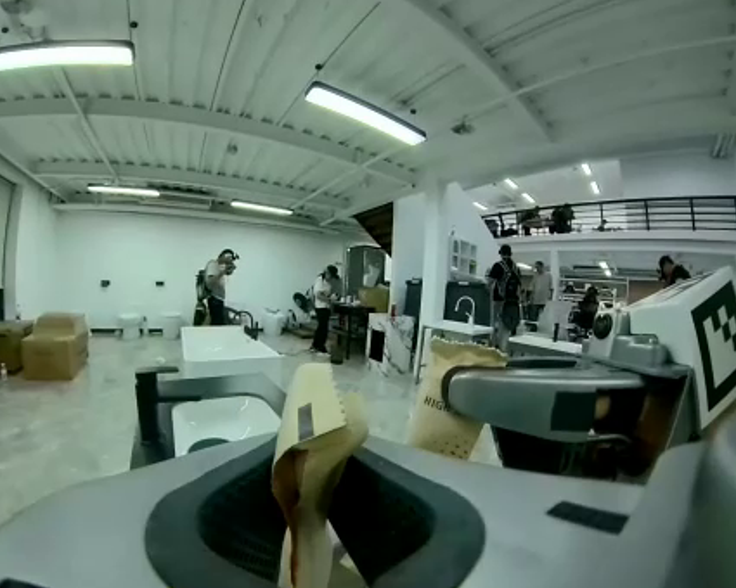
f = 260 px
(1) Need to know the nearer one: the spot at (364, 308) or the sink at pixel (206, 426).
Solution: the sink at pixel (206, 426)
(2) For this image, determine the depth of the spot at (444, 267).
Solution: 4.05 meters
(3) I'm wondering how far the sink at pixel (206, 426) is from the spot at (246, 83).
Solution: 2.90 meters
(4) how far apart the spot at (433, 327) and the spot at (385, 158)
Solution: 2.59 meters
(5) How far is the spot at (444, 267) from the spot at (364, 308)?
Solution: 1.67 meters
(6) Is the spot at (385, 158) at a shallower depth than the spot at (265, 116)? True or false?
Solution: false
(7) Camera-to-spot at (433, 327) range?
Solution: 3.67 meters
